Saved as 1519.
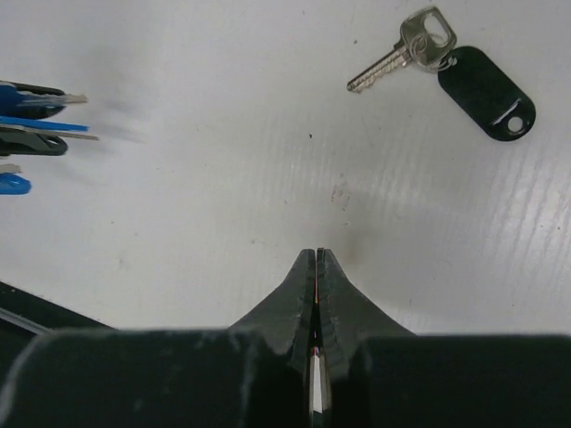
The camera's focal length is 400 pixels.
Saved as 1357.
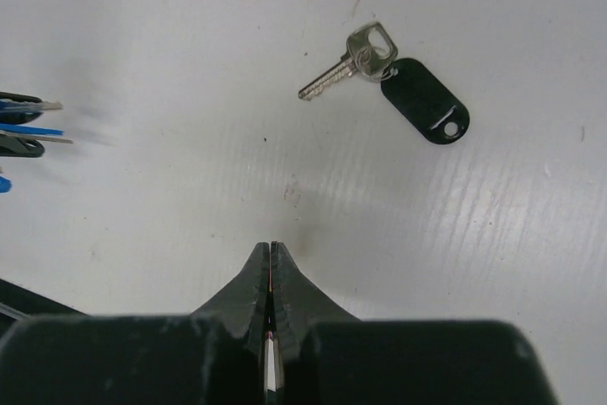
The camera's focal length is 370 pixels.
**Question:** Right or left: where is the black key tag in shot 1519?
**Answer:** right

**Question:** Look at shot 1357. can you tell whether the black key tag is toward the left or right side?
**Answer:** right

